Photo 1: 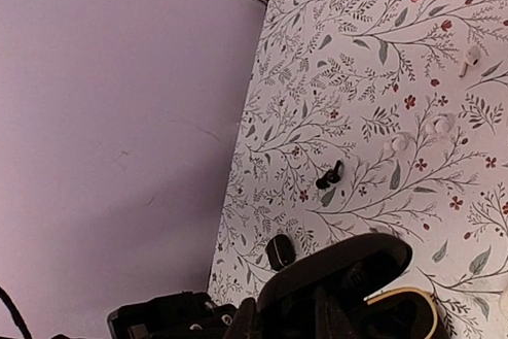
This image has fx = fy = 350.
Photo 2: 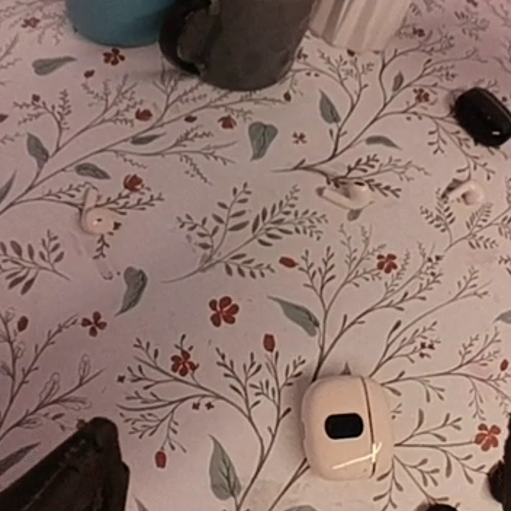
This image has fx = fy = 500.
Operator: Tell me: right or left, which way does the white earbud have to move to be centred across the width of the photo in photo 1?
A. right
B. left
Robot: B
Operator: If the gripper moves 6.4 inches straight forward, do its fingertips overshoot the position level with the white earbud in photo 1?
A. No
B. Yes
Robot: A
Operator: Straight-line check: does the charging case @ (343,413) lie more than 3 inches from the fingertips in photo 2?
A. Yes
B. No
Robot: A
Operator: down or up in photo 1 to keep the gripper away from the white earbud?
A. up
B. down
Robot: B
